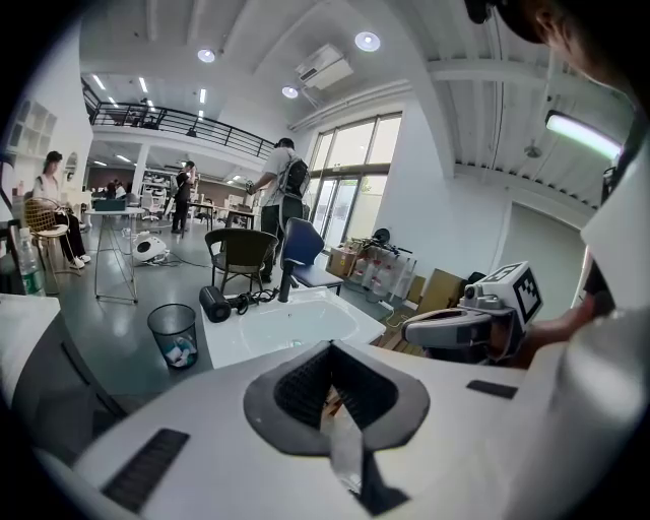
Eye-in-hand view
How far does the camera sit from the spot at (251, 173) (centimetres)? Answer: roughly 518.1 centimetres
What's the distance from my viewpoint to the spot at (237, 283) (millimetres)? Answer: roughly 1526 millimetres
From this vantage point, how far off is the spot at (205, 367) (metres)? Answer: roughly 0.576 metres
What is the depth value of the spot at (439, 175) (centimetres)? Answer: roughly 219.2 centimetres
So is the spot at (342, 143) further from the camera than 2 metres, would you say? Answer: yes
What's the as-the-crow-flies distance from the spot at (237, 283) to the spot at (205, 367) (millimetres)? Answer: roughly 1057 millimetres
